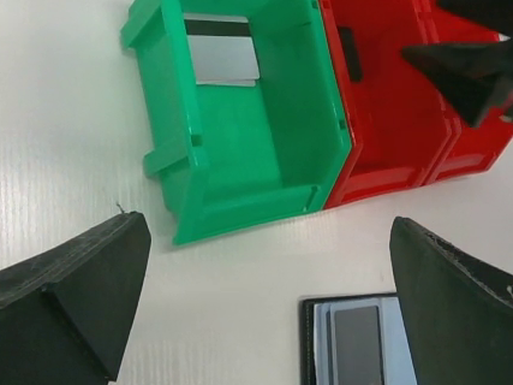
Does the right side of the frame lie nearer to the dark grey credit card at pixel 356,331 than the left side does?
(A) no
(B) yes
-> (B)
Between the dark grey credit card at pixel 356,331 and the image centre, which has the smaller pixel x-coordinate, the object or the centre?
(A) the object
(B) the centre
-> (B)
